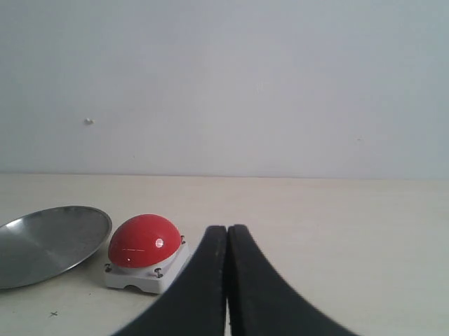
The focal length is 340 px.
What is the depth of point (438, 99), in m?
0.60
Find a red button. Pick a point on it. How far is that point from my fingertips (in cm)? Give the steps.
Where the fingertips would meet: pixel (227, 251), depth ≈ 12.0 cm
Red button: pixel (145, 239), depth ≈ 42.2 cm
Ahead = object depth - fingertip depth = 42.2 - 12.0 = 30.2 cm
Right of the fingertips ≈ -9.6 cm
Down from the fingertips ≈ 7.0 cm
Straight-line distance = √(ahead² + right² + down²) = √(30.2² + (-9.6)² + 7.0²) = 32.5 cm
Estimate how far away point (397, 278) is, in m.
0.42
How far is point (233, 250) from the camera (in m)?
0.10
